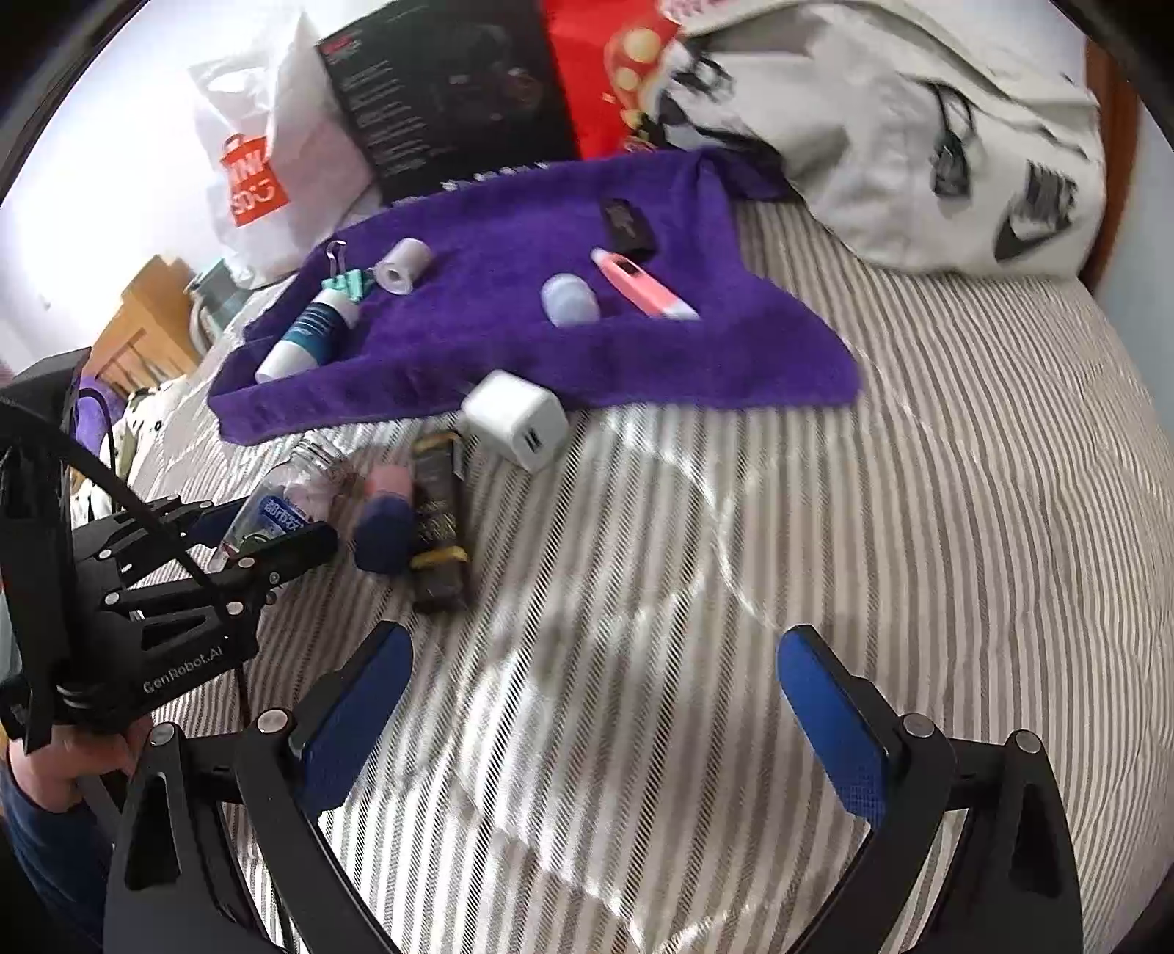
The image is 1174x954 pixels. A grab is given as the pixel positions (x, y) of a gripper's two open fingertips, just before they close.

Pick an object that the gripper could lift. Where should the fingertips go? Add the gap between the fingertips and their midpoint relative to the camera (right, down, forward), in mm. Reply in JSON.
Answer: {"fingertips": [[392, 624], [424, 426]], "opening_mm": 90, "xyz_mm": [-75, 6, 169]}

